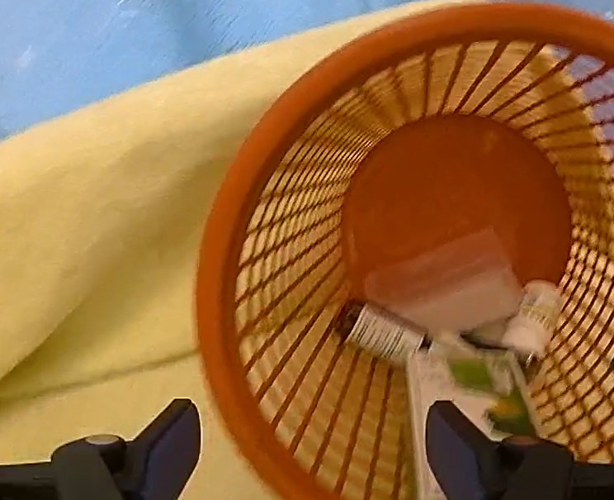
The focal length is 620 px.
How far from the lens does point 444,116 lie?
327 millimetres

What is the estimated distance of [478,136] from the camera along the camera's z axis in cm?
33.0

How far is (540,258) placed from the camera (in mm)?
334

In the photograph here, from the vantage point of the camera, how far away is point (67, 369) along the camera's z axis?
388mm

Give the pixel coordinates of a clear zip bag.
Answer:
[446, 276]

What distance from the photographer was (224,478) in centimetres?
33.8

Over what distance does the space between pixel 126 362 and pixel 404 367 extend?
191 millimetres

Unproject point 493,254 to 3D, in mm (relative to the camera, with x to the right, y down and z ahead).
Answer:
(101, 2, 328)

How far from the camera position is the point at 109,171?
319 mm

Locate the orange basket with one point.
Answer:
[247, 365]

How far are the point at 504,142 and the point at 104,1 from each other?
281 mm

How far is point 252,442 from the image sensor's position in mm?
231

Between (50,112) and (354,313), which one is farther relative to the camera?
(50,112)

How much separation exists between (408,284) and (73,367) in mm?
225

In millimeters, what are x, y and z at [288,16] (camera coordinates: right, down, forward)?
(-15, -178, 451)

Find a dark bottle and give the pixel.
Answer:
[383,330]

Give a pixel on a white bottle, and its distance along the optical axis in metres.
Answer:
(533, 316), 0.307 metres

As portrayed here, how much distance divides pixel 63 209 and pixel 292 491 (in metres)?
0.194

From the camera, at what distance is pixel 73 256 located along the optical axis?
333 millimetres

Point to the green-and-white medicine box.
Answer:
(455, 399)
